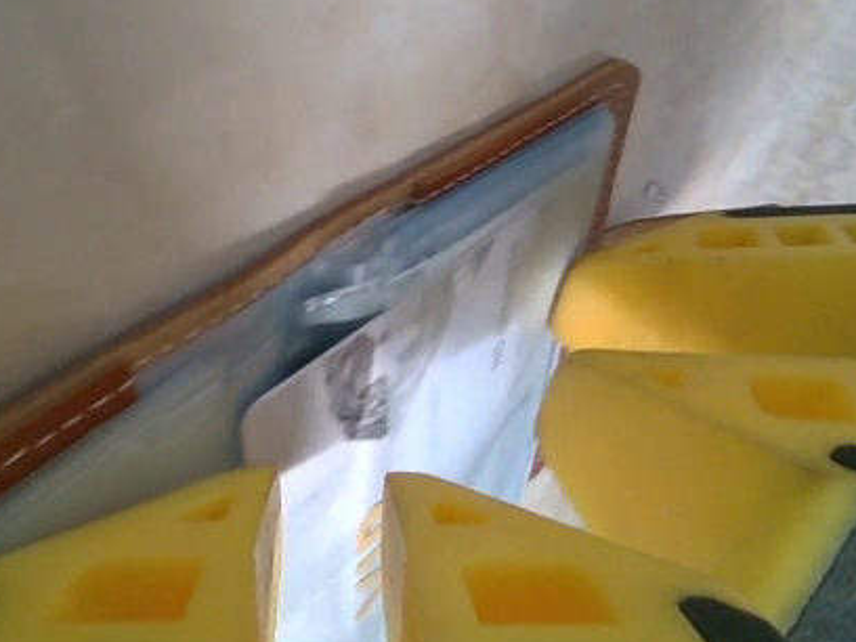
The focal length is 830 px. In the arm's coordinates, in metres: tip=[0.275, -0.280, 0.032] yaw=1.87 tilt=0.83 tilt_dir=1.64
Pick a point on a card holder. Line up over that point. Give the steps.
Card holder: pixel (133, 422)
Spot straight below the gripper: (281, 466)
Offset right in the picture ≈ -0.015 m
Offset up in the picture ≈ 0.016 m
Picture right, in the arm's axes = (cos(yaw), sin(yaw)) = (cos(1.87), sin(1.87)) = (-0.295, 0.956)
Picture up, in the arm's axes = (-sin(yaw), cos(yaw)) = (-0.956, -0.295)
Move = offset right * picture right + offset up * picture up = -0.015 * (-0.295, 0.956) + 0.016 * (-0.956, -0.295) = (-0.011, -0.019) m
Target = tip + move = (0.275, -0.280) + (-0.011, -0.019) = (0.264, -0.299) m
Length of the move = sqrt((-0.011)^2 + (-0.019)^2) = 0.022 m
Lined up already (within 0.02 m)? 0.022 >= 0.02, so no
